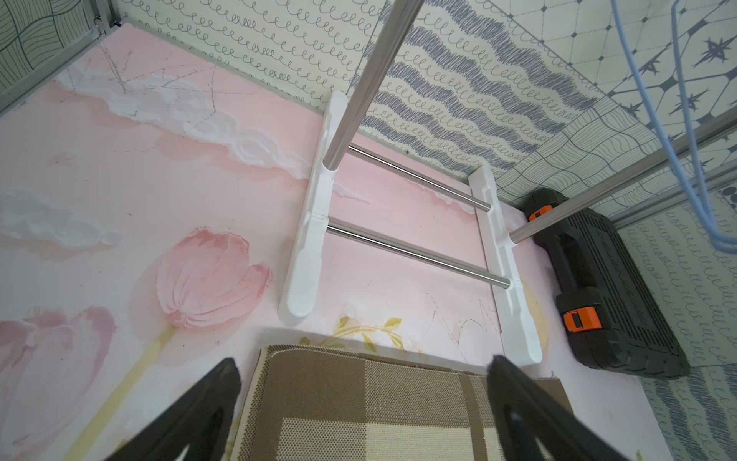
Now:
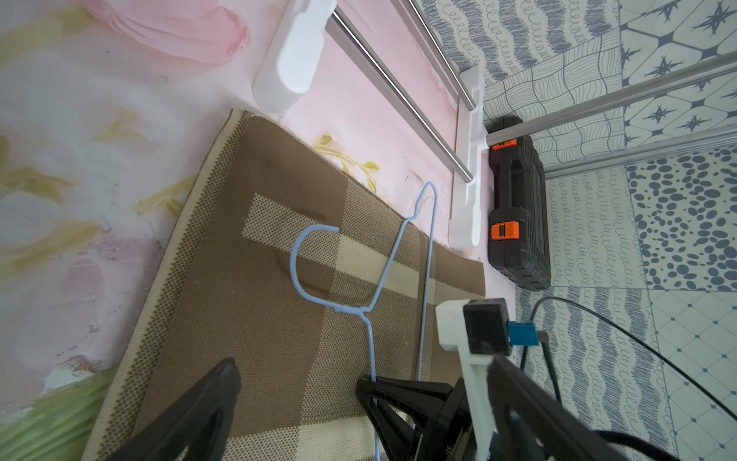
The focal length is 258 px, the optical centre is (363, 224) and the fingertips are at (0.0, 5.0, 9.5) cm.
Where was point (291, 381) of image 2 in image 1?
out of view
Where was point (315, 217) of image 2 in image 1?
[338, 417]
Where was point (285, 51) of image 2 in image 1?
[291, 288]
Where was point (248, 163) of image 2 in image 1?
[274, 393]
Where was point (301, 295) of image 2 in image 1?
out of view
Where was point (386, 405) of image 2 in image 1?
out of view
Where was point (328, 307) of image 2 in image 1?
out of view
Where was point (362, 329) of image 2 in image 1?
out of view
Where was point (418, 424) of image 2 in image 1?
out of view
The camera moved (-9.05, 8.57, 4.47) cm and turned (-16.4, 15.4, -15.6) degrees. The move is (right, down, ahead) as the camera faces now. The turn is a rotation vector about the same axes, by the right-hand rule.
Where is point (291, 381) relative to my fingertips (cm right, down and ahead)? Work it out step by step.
Match in image 1: out of view, so can't triangulate
Estimated depth ≈ 19.5 cm
Right of the camera ≈ -5.4 cm
Down from the camera ≈ 11.1 cm
From the fingertips = (right, down, depth) - fingertips = (-5.4, 11.1, 19.5) - (0.0, 5.0, 9.5) = (-5.4, 6.1, 10.0) cm
Between the fingers? no
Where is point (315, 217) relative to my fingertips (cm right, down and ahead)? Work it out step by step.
Match in image 1: (338, 417)
Lens distortion: small, but non-square pixels can throw off triangulation
Estimated depth ≈ 22.7 cm
Right of the camera = (x - centre x) * depth / focal length = (315 - 363) * 22.7 / 258 = -4.2 cm
Down from the camera = (y - centre y) * depth / focal length = (217 - 224) * 22.7 / 258 = -0.6 cm
From the fingertips = (right, down, depth) - fingertips = (-4.2, -0.6, 22.7) - (0.0, 5.0, 9.5) = (-4.2, -5.6, 13.2) cm
Between the fingers? no
